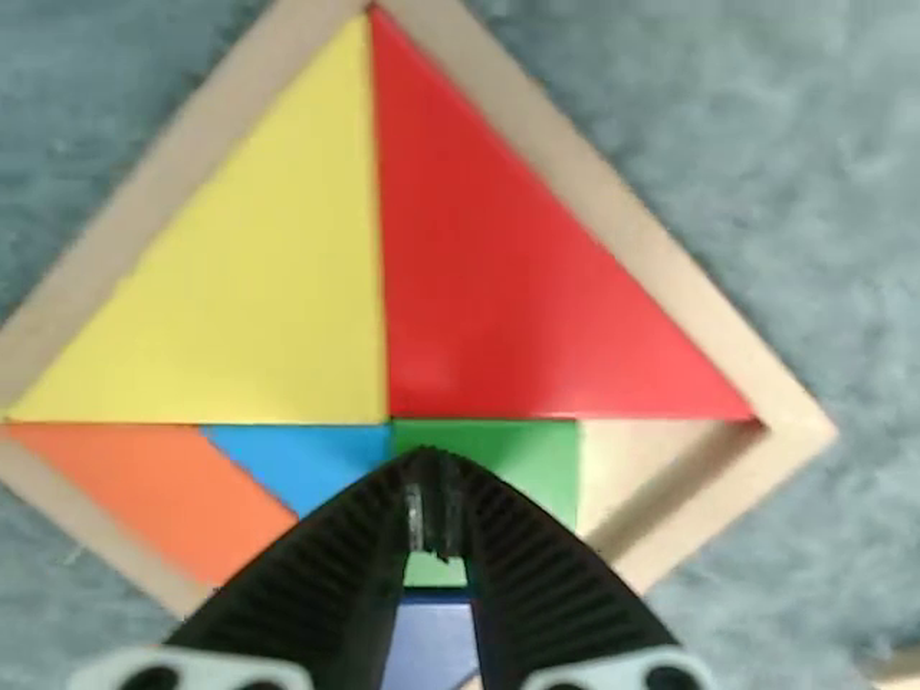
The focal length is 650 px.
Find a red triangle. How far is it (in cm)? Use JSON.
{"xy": [515, 316], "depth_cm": 11.3}
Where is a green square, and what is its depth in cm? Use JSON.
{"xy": [532, 453], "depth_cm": 12.0}
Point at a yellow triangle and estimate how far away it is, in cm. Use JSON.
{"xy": [247, 315], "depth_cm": 11.2}
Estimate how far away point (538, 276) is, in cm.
11.1
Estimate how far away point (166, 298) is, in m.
0.112
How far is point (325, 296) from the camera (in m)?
0.111
